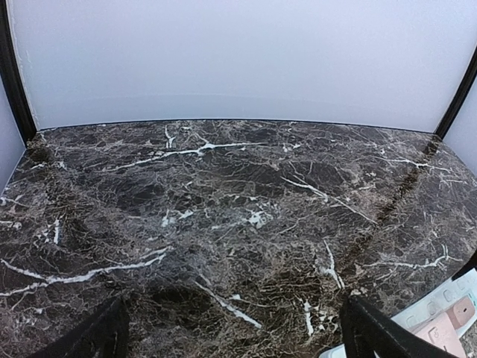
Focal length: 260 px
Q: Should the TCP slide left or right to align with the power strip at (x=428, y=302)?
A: Right
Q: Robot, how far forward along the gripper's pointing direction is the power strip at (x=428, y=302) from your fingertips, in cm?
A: 8.1 cm
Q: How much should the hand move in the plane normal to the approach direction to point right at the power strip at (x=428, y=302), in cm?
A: Right 23.5 cm, down 13.9 cm
